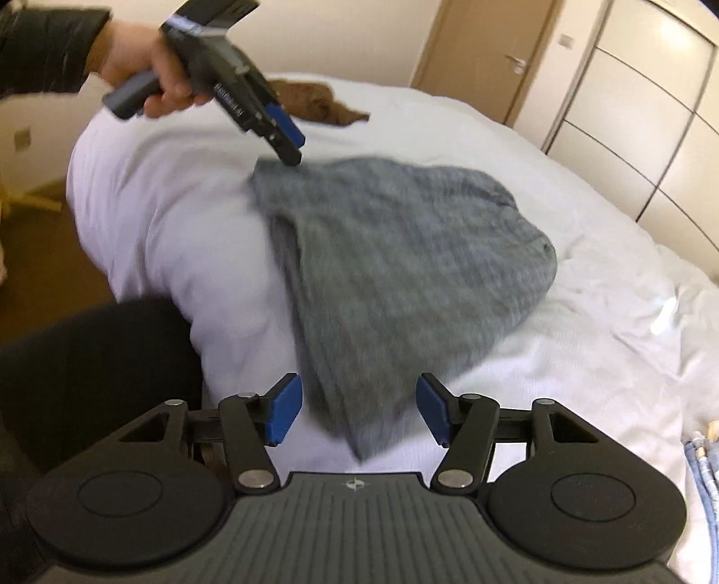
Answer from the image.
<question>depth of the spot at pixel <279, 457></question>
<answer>Roughly 19.4 centimeters.</answer>
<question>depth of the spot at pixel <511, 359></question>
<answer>Roughly 22.0 centimeters.</answer>
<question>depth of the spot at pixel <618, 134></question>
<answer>Roughly 147.4 centimeters.</answer>
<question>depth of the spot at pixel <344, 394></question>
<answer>Roughly 18.7 centimeters.</answer>
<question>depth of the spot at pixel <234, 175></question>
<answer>Roughly 29.5 centimeters.</answer>
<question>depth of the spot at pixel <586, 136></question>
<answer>Roughly 165.0 centimeters.</answer>
